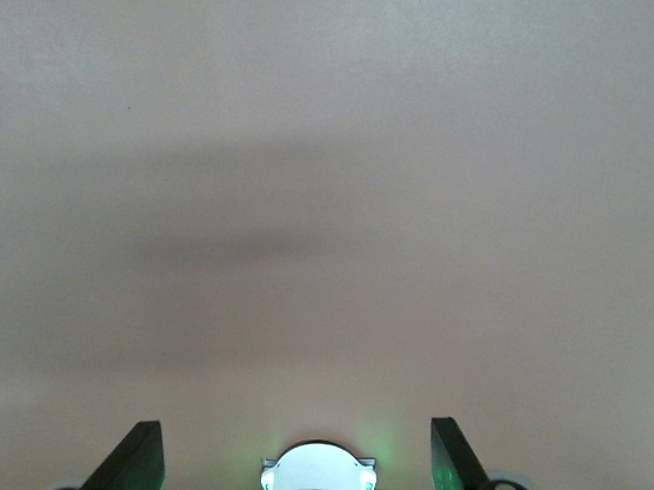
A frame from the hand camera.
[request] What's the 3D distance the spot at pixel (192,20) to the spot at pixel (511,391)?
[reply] 655 mm
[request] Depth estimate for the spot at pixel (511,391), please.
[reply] 672 mm
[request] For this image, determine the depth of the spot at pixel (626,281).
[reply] 605 mm
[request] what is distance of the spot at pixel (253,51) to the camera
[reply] 522 mm
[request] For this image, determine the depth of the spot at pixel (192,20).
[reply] 513 mm
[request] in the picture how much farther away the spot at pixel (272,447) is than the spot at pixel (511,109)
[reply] 186 mm
